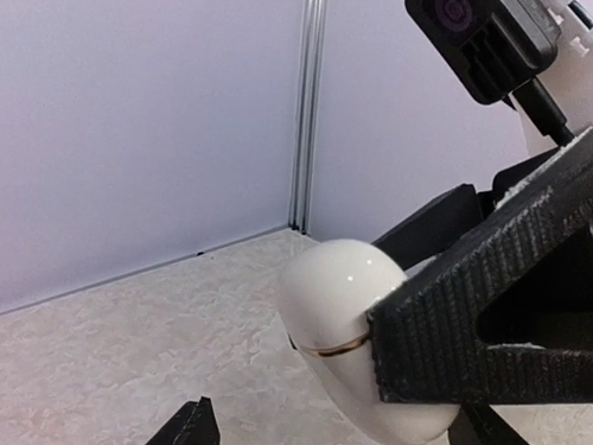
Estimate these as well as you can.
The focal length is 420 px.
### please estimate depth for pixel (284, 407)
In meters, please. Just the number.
0.394

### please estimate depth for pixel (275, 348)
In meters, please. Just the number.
0.487

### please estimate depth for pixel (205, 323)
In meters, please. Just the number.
0.526

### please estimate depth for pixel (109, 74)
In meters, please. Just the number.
0.540

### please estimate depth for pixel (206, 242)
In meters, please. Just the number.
0.764

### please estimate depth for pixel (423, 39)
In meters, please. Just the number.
0.634

